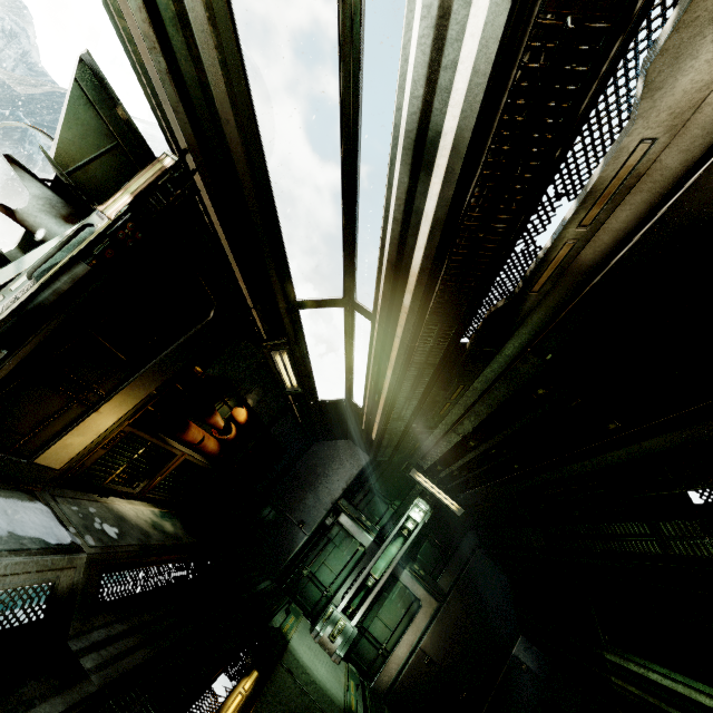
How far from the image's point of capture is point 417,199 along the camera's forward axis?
103 inches

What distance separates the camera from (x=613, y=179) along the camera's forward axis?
2.20 m

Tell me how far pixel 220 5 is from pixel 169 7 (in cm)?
27

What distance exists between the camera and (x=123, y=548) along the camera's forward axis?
12.3ft

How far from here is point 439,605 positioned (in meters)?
8.97

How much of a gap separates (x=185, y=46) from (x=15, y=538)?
3563 millimetres

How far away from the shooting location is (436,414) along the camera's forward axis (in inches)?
255

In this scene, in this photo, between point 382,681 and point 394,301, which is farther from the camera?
point 382,681

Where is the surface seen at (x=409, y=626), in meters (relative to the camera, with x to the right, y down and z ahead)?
(1.30, 6.64, 8.77)

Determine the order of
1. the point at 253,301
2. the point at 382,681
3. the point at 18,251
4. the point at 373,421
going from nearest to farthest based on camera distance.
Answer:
1. the point at 18,251
2. the point at 253,301
3. the point at 373,421
4. the point at 382,681

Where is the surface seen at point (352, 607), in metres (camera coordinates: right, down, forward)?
(-0.09, 6.02, 8.55)

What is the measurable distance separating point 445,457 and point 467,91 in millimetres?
7069

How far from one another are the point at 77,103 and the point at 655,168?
12.8 ft

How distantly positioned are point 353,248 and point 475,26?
207 cm

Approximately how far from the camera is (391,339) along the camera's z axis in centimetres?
441

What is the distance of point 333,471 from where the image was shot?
34.0 ft

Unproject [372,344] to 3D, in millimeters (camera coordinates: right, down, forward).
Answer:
(222, -161, 4902)

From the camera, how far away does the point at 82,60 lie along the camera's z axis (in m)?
2.52

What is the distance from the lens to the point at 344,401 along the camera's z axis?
7738mm

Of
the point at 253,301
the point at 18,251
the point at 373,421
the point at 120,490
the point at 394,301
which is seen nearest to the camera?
the point at 18,251

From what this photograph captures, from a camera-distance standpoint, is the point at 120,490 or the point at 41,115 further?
the point at 41,115

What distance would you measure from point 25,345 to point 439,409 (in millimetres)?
5378
